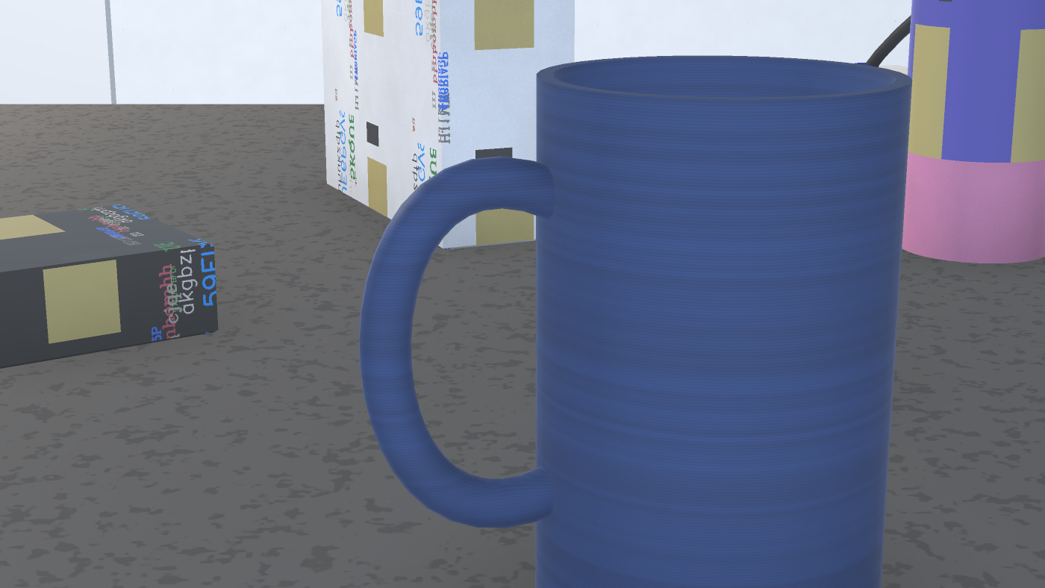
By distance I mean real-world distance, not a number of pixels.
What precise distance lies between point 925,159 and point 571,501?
14.32 inches

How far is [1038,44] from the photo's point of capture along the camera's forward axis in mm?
601

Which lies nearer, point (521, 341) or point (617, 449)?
point (617, 449)

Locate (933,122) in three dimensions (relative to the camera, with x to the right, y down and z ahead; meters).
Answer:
(0.161, -0.067, 0.618)

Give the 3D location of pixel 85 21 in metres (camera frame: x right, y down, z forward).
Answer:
(-0.738, -0.461, 2.669)

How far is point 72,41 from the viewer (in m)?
2.677

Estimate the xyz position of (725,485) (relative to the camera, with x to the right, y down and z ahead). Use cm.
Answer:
(3.7, 3.5, 28.9)

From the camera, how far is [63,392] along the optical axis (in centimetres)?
46.4

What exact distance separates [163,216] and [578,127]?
1.491 ft

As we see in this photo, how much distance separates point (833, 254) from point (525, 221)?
37.7 cm

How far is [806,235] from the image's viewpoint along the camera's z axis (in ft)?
0.916

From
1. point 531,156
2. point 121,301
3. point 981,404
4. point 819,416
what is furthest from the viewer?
point 531,156

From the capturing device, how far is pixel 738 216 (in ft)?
0.907

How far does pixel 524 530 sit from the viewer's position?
14.34 inches

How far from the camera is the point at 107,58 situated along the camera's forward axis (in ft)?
8.807

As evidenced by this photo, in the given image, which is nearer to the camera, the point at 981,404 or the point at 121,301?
the point at 981,404

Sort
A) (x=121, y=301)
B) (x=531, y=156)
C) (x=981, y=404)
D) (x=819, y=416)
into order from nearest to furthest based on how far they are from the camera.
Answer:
(x=819, y=416), (x=981, y=404), (x=121, y=301), (x=531, y=156)

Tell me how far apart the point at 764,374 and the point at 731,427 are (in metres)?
0.011

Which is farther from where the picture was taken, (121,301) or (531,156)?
(531,156)

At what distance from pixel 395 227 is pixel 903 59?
143.62 inches

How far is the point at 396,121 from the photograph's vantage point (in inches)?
26.68

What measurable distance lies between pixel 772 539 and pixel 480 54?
371 mm

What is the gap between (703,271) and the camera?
0.280m
